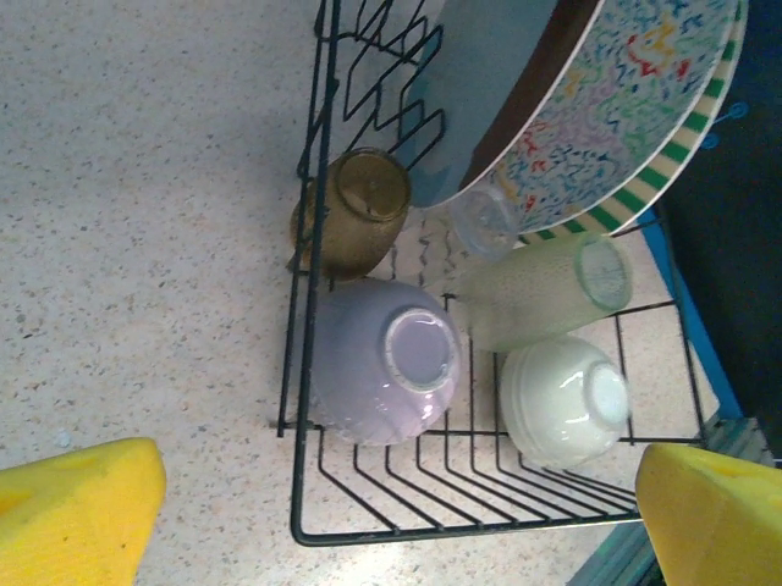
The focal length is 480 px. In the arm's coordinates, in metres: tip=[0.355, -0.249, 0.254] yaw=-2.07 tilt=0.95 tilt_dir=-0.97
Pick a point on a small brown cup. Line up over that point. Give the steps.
Small brown cup: pixel (356, 208)
Where the gripper would land: (187, 459)
Error right in the image ≈ 0.057 m
Error up in the image ≈ 0.139 m
Image right, in the arm's axes = (cos(yaw), sin(yaw)) = (cos(-2.07), sin(-2.07)) = (-0.479, -0.878)
Image up, in the arm's axes = (-sin(yaw), cos(yaw)) = (0.878, -0.479)
Move = error right · image right + error up · image up = 0.057 · (-0.479, -0.878) + 0.139 · (0.878, -0.479) = (0.095, -0.117) m
New position = tip + move = (0.355, -0.249) + (0.095, -0.117) = (0.450, -0.366) m
Length of the move = √(0.095² + (-0.117)²) = 0.151 m
Already lined up (within 0.02 m)? 0.151 ≥ 0.02, so no
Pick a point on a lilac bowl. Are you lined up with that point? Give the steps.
Lilac bowl: pixel (380, 368)
Where the gripper would land: (187, 459)
Error right in the image ≈ 0.089 m
Error up in the image ≈ 0.053 m
Image right, in the arm's axes = (cos(yaw), sin(yaw)) = (cos(-2.07), sin(-2.07)) = (-0.479, -0.878)
Image up, in the arm's axes = (-sin(yaw), cos(yaw)) = (0.878, -0.479)
Move = error right · image right + error up · image up = 0.089 · (-0.479, -0.878) + 0.053 · (0.878, -0.479) = (0.004, -0.104) m
New position = tip + move = (0.355, -0.249) + (0.004, -0.104) = (0.359, -0.353) m
Length of the move = √(0.004² + (-0.104)²) = 0.104 m
Lined up (within 0.02 m)? 0.104 ≥ 0.02, so no
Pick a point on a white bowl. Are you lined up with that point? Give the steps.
White bowl: pixel (562, 396)
Where the gripper would land: (187, 459)
Error right in the image ≈ 0.259 m
Error up in the image ≈ 0.049 m
Image right, in the arm's axes = (cos(yaw), sin(yaw)) = (cos(-2.07), sin(-2.07)) = (-0.479, -0.878)
Image up, in the arm's axes = (-sin(yaw), cos(yaw)) = (0.878, -0.479)
Move = error right · image right + error up · image up = 0.259 · (-0.479, -0.878) + 0.049 · (0.878, -0.479) = (-0.081, -0.251) m
New position = tip + move = (0.355, -0.249) + (-0.081, -0.251) = (0.274, -0.500) m
Length of the move = √((-0.081)² + (-0.251)²) = 0.264 m
Lined up (within 0.02 m)? 0.264 ≥ 0.02, so no
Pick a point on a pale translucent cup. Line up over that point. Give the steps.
Pale translucent cup: pixel (544, 287)
Where the gripper would land: (187, 459)
Error right in the image ≈ 0.204 m
Error up in the image ≈ 0.117 m
Image right, in the arm's axes = (cos(yaw), sin(yaw)) = (cos(-2.07), sin(-2.07)) = (-0.479, -0.878)
Image up, in the arm's axes = (-sin(yaw), cos(yaw)) = (0.878, -0.479)
Move = error right · image right + error up · image up = 0.204 · (-0.479, -0.878) + 0.117 · (0.878, -0.479) = (0.005, -0.235) m
New position = tip + move = (0.355, -0.249) + (0.005, -0.235) = (0.360, -0.484) m
Length of the move = √(0.005² + (-0.235)²) = 0.235 m
Already lined up (within 0.02 m)? 0.235 ≥ 0.02, so no
